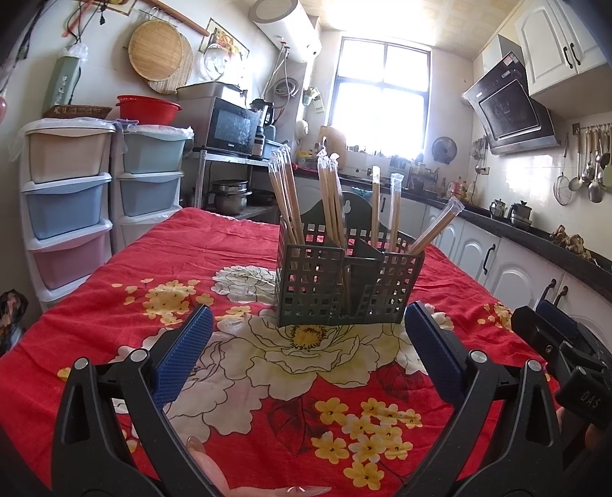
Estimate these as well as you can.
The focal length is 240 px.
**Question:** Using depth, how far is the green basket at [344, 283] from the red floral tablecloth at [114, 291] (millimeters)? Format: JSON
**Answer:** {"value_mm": 302}

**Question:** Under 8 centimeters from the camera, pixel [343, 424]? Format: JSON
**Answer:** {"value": false}

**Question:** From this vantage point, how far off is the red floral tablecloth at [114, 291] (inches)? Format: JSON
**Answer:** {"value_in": 9.2}

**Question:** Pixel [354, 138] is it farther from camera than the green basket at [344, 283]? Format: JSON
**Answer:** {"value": true}

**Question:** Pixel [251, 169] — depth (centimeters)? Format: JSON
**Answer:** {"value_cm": 209.7}

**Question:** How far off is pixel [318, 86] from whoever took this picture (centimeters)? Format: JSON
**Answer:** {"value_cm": 230.1}

